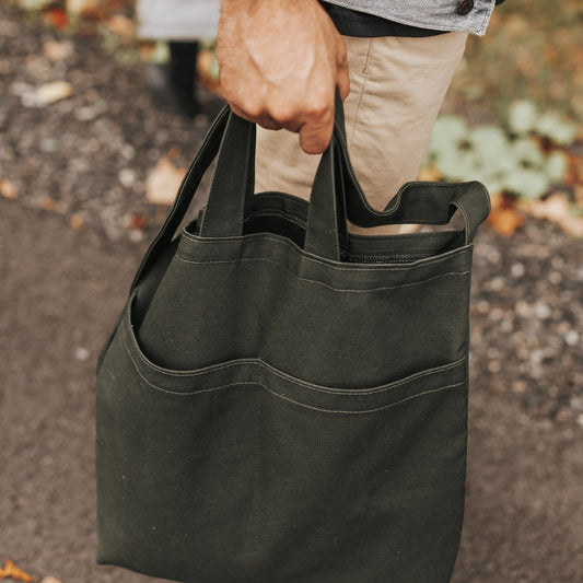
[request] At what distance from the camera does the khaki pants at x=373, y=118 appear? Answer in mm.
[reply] 1049 mm
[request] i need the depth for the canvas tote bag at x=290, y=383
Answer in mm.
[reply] 943 mm
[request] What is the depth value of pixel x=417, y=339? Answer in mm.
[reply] 952 mm
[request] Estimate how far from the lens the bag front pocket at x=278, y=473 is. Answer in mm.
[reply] 990 mm
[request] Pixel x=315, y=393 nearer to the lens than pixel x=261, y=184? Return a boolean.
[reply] true
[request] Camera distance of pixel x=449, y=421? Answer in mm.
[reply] 987 mm
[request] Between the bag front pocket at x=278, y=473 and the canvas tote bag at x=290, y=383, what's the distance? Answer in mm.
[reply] 101 mm
